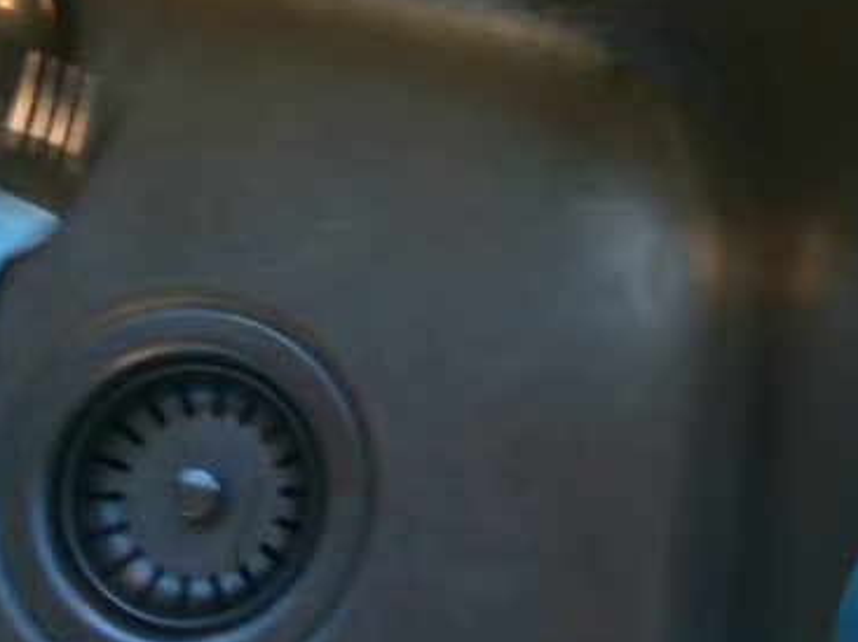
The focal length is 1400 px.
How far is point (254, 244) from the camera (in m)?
0.323
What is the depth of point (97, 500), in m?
0.307
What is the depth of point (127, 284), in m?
0.319
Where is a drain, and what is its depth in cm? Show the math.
Location: (193, 486)
Edges: (191, 364), (191, 629)
Span in pixels = 629 - 364 = 265 px
Real span ≈ 5.6 cm
Depth = focal length · real span / span in pixels = 1400 · 5.6 / 265 = 29.6 cm
